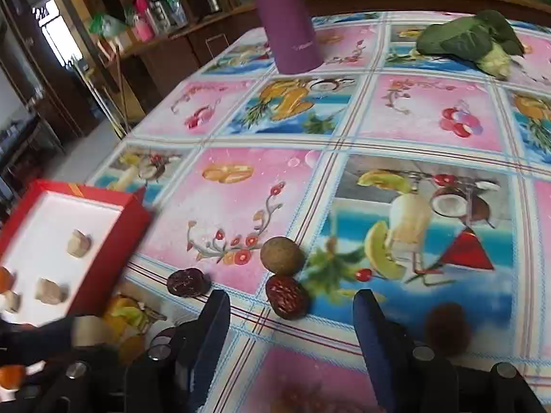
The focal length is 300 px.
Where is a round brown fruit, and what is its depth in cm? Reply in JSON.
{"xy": [281, 255], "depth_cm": 16.1}
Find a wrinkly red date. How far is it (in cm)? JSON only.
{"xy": [287, 296], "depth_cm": 14.7}
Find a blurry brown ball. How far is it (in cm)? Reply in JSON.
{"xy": [448, 328], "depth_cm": 12.6}
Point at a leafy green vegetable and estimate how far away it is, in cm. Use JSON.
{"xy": [467, 38], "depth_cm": 24.4}
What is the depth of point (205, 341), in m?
0.09
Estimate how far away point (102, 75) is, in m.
1.62
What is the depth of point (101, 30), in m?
1.24
